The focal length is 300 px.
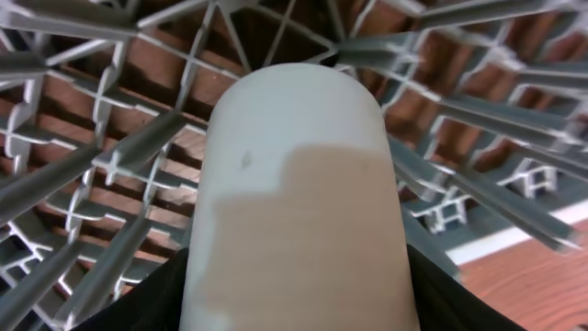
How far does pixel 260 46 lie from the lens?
0.564 ft

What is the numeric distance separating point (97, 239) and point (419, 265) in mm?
216

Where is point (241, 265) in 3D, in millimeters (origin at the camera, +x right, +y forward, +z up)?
(-11, 66, -22)

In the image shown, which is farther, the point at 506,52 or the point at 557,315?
the point at 557,315

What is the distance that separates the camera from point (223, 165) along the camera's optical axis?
0.081 meters

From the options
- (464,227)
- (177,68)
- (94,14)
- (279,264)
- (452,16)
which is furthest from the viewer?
(464,227)

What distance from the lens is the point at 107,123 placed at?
180mm

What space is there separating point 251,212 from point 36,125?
17.8cm

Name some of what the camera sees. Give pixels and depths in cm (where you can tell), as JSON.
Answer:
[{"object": "grey dishwasher rack", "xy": [92, 157]}, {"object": "small pale cup", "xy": [294, 175], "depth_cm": 7.3}]

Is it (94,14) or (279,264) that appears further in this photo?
(94,14)

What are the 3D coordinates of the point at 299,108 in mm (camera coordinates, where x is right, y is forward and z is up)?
(2, 80, 15)

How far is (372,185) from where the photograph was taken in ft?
0.261

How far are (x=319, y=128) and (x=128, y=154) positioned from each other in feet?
0.240

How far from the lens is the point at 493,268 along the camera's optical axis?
263 mm

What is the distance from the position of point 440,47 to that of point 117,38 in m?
0.185

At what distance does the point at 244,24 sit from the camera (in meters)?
0.167

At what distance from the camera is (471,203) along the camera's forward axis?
0.744 feet

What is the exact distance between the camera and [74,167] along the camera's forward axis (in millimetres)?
156
